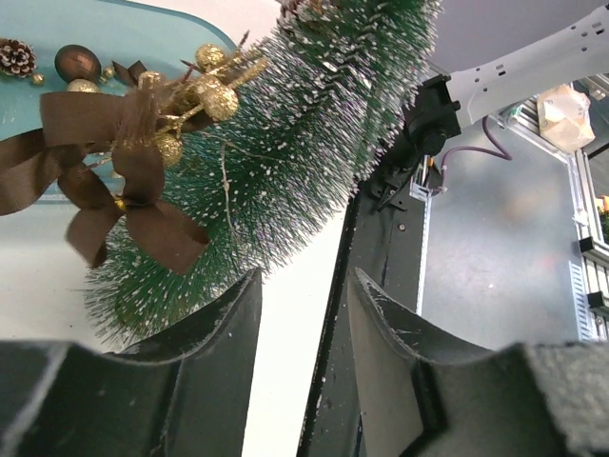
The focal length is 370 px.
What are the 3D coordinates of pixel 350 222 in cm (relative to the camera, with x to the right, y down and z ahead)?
(6.3, -1.3, 54.9)

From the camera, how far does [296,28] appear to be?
0.165 m

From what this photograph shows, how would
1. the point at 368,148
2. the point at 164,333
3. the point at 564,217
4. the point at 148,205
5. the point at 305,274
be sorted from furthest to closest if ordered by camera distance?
the point at 564,217, the point at 305,274, the point at 368,148, the point at 148,205, the point at 164,333

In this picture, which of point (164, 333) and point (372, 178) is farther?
point (372, 178)

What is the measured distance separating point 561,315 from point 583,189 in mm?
372

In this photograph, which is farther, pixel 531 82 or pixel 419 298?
pixel 419 298

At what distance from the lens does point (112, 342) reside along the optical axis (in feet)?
1.206

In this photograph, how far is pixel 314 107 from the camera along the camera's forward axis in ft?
0.598

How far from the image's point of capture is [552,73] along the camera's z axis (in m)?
0.443

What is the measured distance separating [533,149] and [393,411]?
3.084ft

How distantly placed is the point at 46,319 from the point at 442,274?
20.15 inches

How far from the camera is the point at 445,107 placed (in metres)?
0.495

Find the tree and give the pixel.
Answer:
(285,162)

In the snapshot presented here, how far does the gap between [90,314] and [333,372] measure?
0.896ft

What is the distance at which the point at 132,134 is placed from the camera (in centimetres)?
14.7

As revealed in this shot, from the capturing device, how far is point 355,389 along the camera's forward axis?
0.446 metres

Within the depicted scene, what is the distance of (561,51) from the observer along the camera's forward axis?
0.431m

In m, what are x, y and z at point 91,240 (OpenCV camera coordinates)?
(-0.098, 0.004, 0.168)
